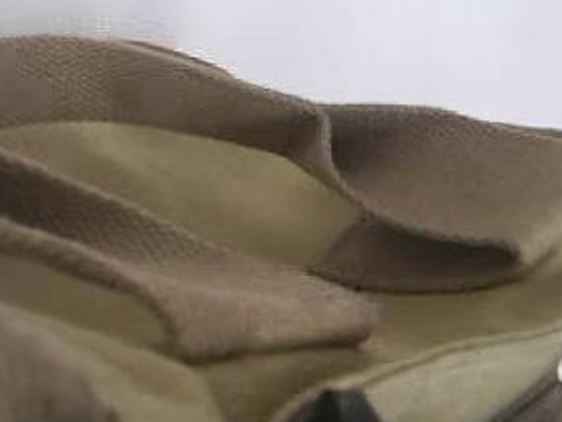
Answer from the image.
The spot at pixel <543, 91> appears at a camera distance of 22.3 inches.
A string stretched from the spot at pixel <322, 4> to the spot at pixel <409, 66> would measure 2.7 inches.
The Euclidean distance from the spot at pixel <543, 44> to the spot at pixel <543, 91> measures 1.1 inches.
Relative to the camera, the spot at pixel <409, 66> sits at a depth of 17.9 inches.
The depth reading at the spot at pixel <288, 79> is 15.2 inches.
